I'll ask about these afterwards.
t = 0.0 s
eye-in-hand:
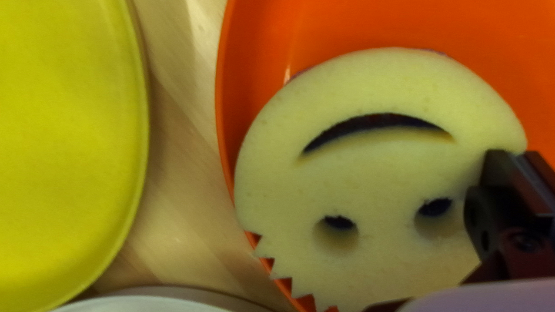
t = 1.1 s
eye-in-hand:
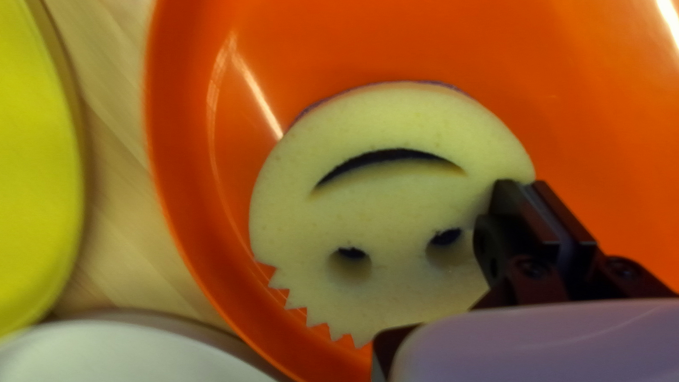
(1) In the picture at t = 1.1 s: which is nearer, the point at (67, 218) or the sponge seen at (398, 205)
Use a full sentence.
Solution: Of the point at (67, 218) and the sponge seen at (398, 205), the shallower in depth is the sponge seen at (398, 205).
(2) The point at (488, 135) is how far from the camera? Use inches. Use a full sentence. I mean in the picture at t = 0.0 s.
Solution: The range from the camera to the point at (488, 135) is 5.5 in.
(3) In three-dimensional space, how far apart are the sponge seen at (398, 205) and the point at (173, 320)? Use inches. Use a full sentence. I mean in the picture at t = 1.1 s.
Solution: distance from the sponge seen at (398, 205) to the point at (173, 320) is roughly 5.6 in
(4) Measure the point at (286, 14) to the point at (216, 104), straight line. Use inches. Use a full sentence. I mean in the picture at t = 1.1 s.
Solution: The 3D distance between the point at (286, 14) and the point at (216, 104) comes to 1.8 in.
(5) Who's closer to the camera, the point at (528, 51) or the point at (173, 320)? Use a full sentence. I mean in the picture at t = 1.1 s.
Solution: Measured from the camera, the closer of the point at (528, 51) and the point at (173, 320) is the point at (528, 51).
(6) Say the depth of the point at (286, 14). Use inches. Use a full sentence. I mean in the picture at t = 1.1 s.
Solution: The point at (286, 14) appears at a camera distance of 6.7 in.
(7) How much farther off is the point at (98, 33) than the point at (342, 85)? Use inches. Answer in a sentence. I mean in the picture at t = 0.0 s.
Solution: The distance from the camera to the point at (98, 33) minus the distance to the point at (342, 85) comes out to 2.3 in.
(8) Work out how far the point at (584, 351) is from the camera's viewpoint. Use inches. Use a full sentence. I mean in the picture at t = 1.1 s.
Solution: Measured from the camera, the point at (584, 351) is 2.8 in away.
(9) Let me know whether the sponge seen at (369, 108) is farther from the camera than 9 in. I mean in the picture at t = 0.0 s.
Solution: nope
